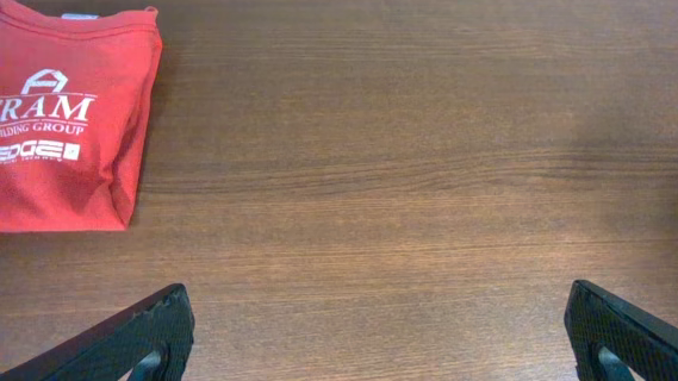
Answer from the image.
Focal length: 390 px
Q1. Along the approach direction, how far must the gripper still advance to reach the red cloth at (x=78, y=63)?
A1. 31.7 centimetres.

